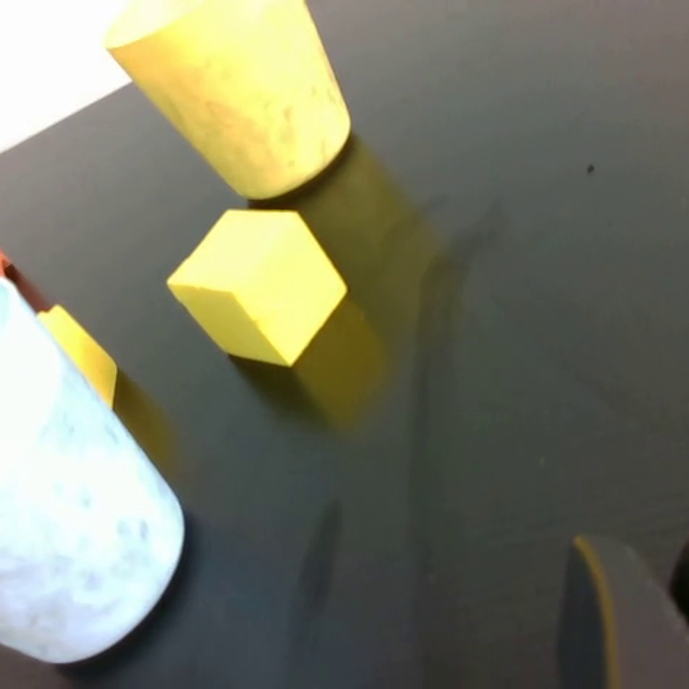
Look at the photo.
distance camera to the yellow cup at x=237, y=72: 28.0 centimetres
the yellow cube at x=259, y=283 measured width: 4.1 centimetres
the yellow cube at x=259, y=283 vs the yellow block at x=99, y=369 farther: the yellow block
